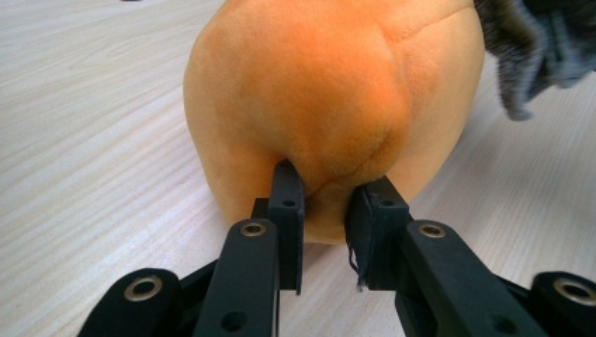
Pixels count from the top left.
How far away does the spot at x=578, y=181 sit from the point where this was shot? 200 millimeters
How far away does the spot at x=295, y=296 sit from the point where this was shot? 139 millimeters
How far away does the spot at x=146, y=121 sit from the point where this was shot? 192 millimeters
How far away does the spot at x=54, y=65 sit from the point where this was shot? 215 millimeters
How far away does the spot at x=467, y=134 sit from the point where this was shot? 217 millimeters
How far away does the spot at x=562, y=207 sit from the point where this was shot? 186 millimeters
